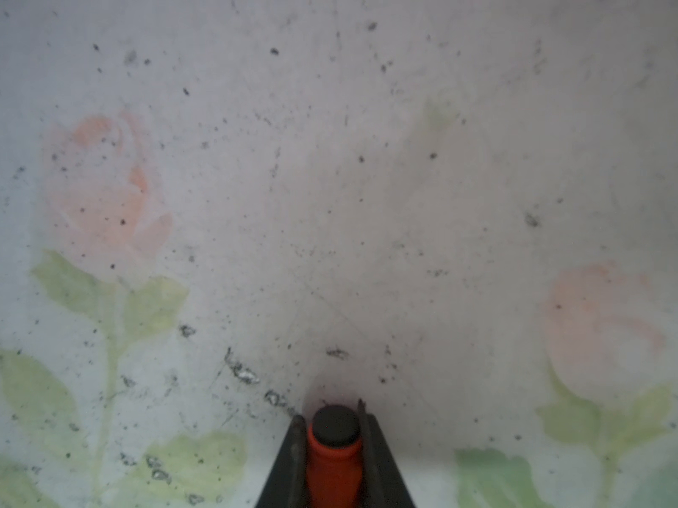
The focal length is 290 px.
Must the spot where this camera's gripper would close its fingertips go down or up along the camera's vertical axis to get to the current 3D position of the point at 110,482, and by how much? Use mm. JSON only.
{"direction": "down", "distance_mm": 28}

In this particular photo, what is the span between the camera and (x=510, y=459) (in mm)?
94

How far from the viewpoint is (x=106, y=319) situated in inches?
3.76

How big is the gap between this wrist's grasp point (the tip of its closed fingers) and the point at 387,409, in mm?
20

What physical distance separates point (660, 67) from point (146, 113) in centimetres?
14.1

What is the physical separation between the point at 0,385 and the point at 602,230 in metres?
0.208

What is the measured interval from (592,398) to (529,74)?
9.3 cm

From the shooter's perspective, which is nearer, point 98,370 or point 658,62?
point 658,62

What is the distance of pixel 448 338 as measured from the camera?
90 millimetres

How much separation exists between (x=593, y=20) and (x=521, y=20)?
1.7 centimetres

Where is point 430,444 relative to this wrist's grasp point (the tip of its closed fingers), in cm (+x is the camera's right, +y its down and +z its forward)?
(3.4, 0.7, 0.3)

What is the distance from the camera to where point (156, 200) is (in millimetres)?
89

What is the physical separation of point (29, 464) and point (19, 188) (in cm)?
9.9

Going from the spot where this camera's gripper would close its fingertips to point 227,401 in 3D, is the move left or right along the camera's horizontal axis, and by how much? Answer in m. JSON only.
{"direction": "left", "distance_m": 0.036}

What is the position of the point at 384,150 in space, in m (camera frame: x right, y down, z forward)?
(0.013, -0.028, 0.084)

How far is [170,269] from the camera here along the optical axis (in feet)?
0.301

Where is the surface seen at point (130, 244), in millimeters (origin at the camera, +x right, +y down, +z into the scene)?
(-67, -3, 91)

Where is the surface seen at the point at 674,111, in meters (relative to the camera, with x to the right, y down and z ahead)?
(0.089, -0.035, 0.078)

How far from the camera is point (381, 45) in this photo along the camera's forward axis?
8.0cm

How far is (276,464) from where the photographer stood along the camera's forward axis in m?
0.071

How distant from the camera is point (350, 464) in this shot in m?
0.069

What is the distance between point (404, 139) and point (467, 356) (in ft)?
0.215

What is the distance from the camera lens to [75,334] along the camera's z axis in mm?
97
